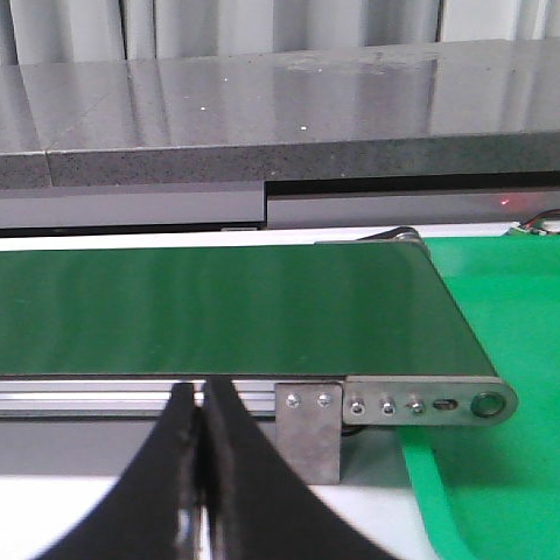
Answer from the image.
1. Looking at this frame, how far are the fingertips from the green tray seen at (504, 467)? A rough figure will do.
Measured from the fingertips, the green tray seen at (504, 467) is 11 inches away.
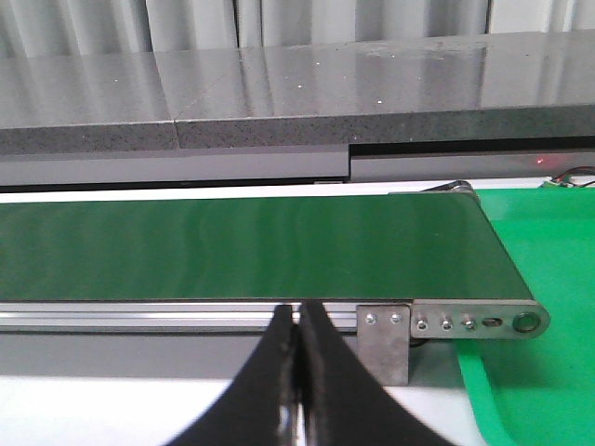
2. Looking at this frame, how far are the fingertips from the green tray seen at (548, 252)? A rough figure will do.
Measured from the fingertips, the green tray seen at (548, 252) is 16 inches away.
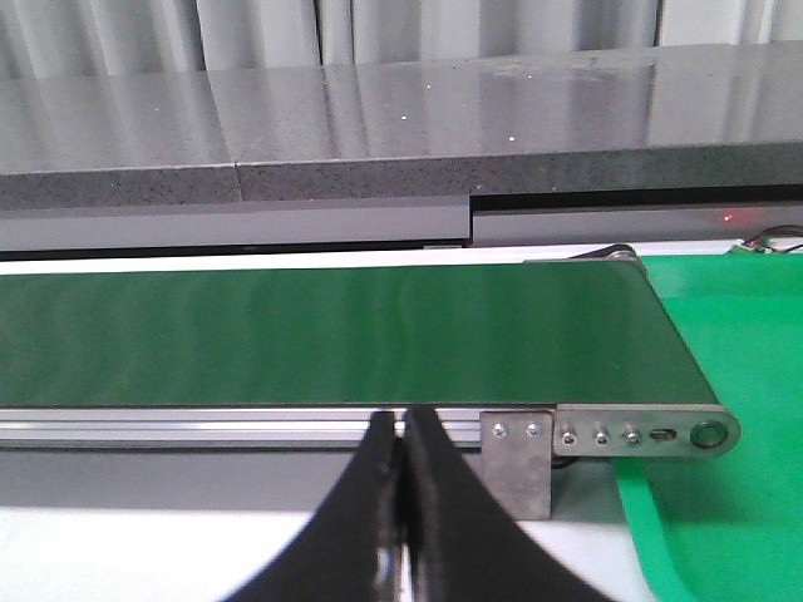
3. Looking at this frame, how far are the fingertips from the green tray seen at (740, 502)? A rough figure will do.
Measured from the fingertips, the green tray seen at (740, 502) is 11 inches away.
